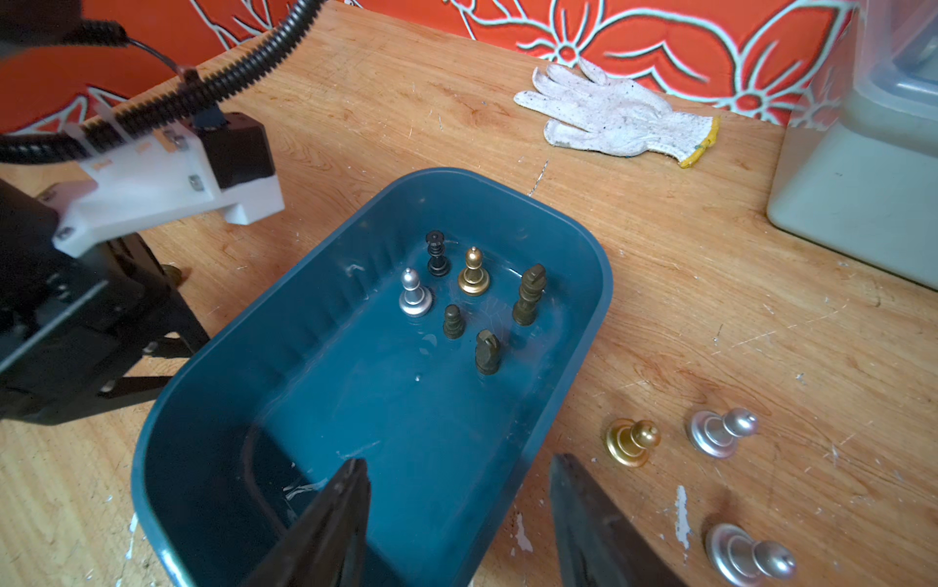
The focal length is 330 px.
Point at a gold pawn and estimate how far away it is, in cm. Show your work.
Location: (631, 440)
Endpoints: (604, 442), (658, 444)
Span in the image = sqrt((658 - 604)^2 + (444 - 442)^2) = 54 px
True span ≈ 3.2 cm
Distance from the camera = focal length * true span / span in the image = 330 * 3.2 / 54 = 19.6 cm
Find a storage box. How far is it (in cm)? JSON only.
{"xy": [405, 407], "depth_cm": 21.8}
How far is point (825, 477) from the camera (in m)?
0.191
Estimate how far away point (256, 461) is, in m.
0.201
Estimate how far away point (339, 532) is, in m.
0.072
